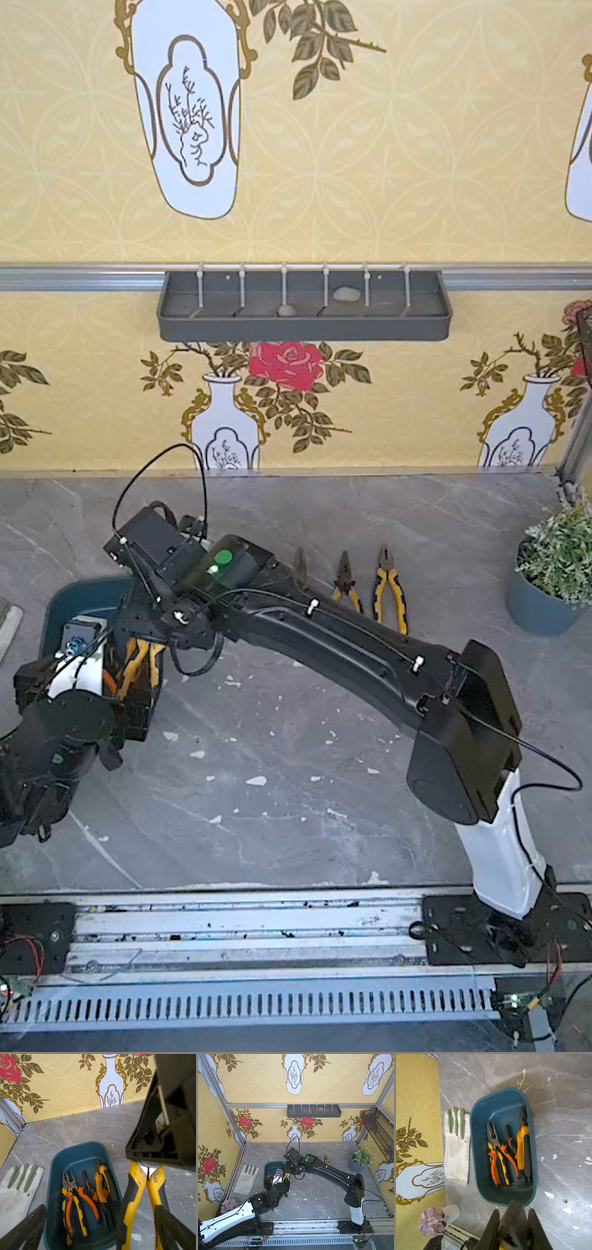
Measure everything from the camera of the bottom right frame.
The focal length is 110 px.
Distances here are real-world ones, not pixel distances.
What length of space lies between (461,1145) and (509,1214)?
37.6 centimetres

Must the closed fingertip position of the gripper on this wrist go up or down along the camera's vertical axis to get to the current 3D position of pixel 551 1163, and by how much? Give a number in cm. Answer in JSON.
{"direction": "up", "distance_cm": 2.6}

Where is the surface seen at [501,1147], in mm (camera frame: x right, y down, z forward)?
(22, -11, 296)

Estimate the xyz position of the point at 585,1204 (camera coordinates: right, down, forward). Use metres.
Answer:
(0.196, 0.105, 0.207)

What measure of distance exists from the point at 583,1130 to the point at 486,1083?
0.963 ft

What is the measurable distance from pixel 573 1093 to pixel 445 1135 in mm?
443

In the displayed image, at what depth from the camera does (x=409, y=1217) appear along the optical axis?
1.589ft

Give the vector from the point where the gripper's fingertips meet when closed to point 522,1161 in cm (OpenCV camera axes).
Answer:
(4.9, -3.1, 15.3)

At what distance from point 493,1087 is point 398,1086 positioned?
14.15 inches

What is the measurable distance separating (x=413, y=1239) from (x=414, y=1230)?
1.30 inches

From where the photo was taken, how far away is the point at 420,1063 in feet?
1.649

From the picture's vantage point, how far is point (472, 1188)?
16.14 inches

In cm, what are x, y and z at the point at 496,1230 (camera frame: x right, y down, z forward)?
(0.2, 4.4, 6.7)

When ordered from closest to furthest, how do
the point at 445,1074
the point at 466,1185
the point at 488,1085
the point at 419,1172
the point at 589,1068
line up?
the point at 589,1068 < the point at 488,1085 < the point at 466,1185 < the point at 445,1074 < the point at 419,1172

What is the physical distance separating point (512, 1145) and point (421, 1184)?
436mm

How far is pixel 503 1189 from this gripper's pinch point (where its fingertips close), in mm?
220

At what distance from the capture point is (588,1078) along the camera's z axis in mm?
197

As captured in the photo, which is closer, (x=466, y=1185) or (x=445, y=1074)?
(x=466, y=1185)

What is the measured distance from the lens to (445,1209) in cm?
43.0

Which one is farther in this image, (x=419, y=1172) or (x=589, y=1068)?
(x=419, y=1172)

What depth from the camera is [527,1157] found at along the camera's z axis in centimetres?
21.7

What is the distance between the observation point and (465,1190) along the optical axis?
1.420ft

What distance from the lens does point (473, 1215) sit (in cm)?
41.1

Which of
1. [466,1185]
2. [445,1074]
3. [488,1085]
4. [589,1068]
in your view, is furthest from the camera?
[445,1074]

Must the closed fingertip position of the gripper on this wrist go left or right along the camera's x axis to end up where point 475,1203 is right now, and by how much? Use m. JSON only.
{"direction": "left", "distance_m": 0.079}

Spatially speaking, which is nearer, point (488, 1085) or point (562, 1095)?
point (562, 1095)

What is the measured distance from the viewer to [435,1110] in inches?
21.58
